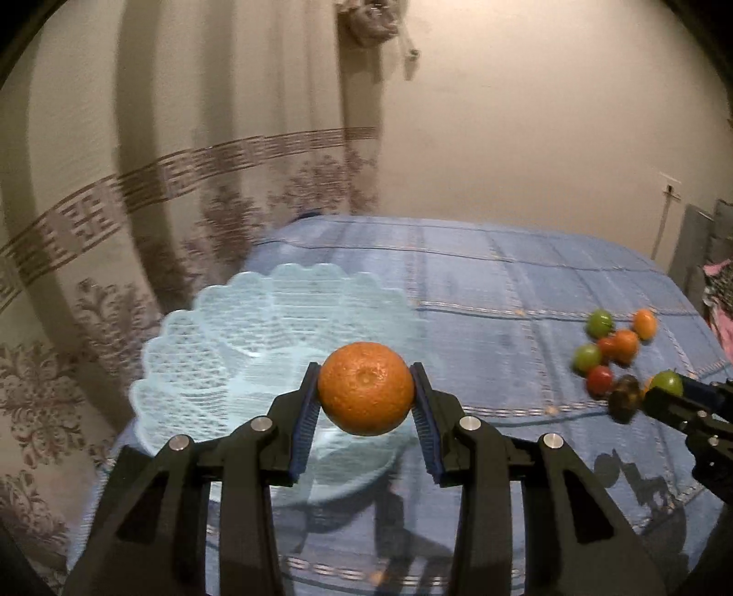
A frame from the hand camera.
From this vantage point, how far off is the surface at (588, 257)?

38.5 cm.

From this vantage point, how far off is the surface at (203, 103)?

28.3 cm.

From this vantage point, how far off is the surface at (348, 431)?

9.8 cm.

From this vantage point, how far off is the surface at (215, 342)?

22.4 cm.

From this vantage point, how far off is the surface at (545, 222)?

99.5 cm.

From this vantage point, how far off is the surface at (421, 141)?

95.8 cm.

